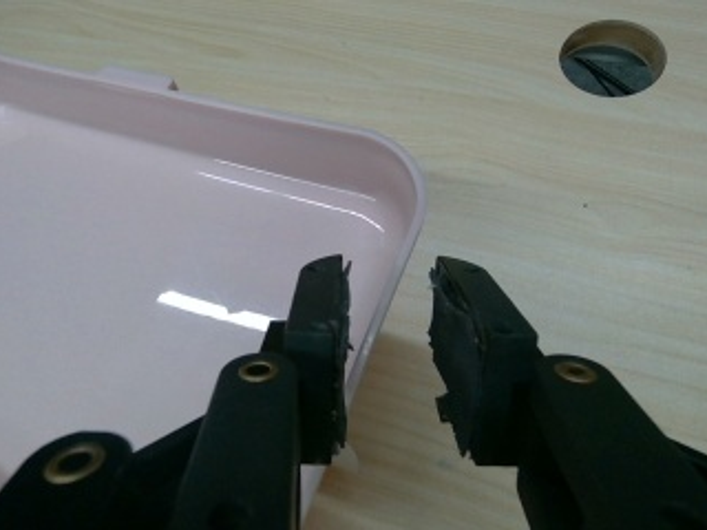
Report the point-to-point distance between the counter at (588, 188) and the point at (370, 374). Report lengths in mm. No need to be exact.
131 mm

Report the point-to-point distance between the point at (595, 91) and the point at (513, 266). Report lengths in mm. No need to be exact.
104 mm

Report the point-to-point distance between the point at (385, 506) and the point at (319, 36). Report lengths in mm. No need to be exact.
254 mm

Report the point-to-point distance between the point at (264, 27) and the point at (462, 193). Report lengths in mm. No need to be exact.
169 mm

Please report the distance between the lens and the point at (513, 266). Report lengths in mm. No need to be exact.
216 mm

